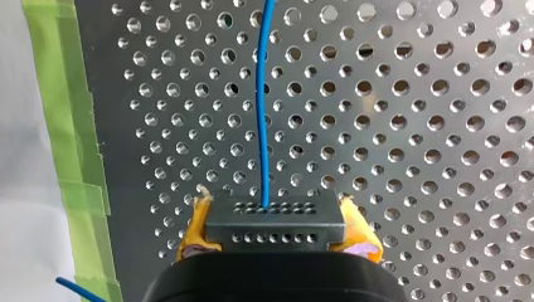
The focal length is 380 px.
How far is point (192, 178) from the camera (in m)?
0.27
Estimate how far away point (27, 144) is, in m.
0.30
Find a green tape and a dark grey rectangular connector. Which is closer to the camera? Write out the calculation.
Green tape: pixel (51, 14), depth ≈ 24.7 cm
Dark grey rectangular connector: pixel (299, 225), depth ≈ 11.1 cm
Comparison: 11.1 < 24.7
Closer: dark grey rectangular connector
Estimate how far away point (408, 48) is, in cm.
20.6
